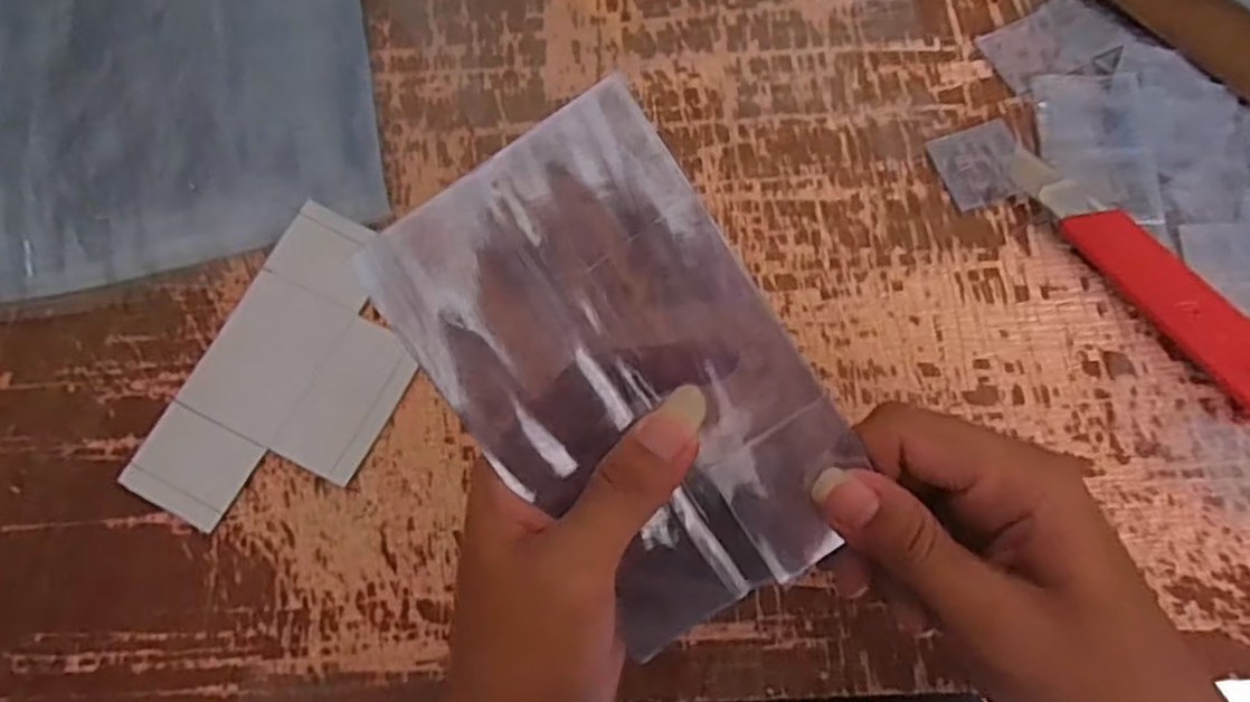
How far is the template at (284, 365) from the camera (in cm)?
37.9
